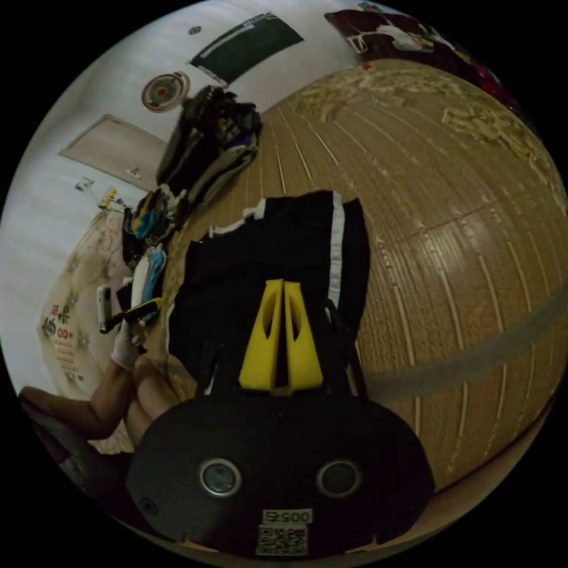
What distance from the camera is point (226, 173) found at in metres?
0.57

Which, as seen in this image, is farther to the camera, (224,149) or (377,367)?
(224,149)

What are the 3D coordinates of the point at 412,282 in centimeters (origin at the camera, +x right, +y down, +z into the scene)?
(17.5, -1.0, 18.0)

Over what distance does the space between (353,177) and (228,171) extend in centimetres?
53.8

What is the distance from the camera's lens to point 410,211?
0.20 m

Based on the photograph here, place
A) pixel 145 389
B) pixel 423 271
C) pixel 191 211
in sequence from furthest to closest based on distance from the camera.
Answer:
1. pixel 191 211
2. pixel 145 389
3. pixel 423 271

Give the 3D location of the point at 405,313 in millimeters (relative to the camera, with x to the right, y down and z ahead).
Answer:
(161, 30, 177)

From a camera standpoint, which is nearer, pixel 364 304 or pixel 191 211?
pixel 364 304

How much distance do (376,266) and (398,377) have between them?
0.15 meters

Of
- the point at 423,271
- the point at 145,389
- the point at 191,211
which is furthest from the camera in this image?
the point at 191,211

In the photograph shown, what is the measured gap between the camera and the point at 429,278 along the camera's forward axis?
6.55 inches

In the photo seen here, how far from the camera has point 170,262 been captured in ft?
2.73

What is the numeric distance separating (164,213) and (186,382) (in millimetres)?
1039

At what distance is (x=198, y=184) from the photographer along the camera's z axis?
23.07 inches

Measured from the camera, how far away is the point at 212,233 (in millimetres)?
494

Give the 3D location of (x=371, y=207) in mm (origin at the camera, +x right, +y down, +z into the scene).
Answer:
(152, -137, 235)

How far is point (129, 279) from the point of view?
121.0 cm

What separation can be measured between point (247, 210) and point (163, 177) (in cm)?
47.1

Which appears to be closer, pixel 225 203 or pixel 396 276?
pixel 396 276

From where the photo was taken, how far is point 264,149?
0.53 metres

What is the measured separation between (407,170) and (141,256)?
1.64m

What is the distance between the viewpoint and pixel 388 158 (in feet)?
0.74

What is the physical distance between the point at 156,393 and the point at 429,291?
2.611 ft
